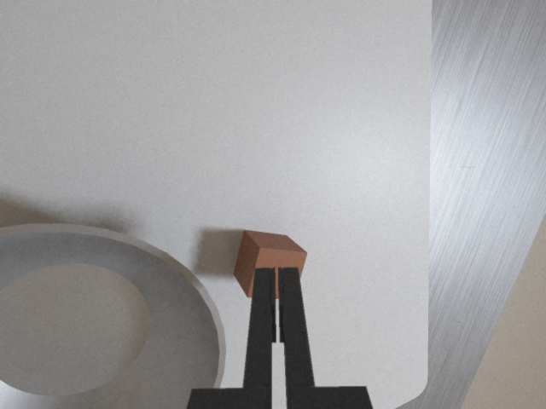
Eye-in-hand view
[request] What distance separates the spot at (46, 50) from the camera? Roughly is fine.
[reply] The depth of the spot at (46, 50) is 13 centimetres.
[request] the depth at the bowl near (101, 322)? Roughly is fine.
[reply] The distance from the camera to the bowl near (101, 322) is 17 centimetres.
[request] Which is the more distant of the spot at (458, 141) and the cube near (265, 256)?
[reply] As for the spot at (458, 141) and the cube near (265, 256), the farther away is the spot at (458, 141).
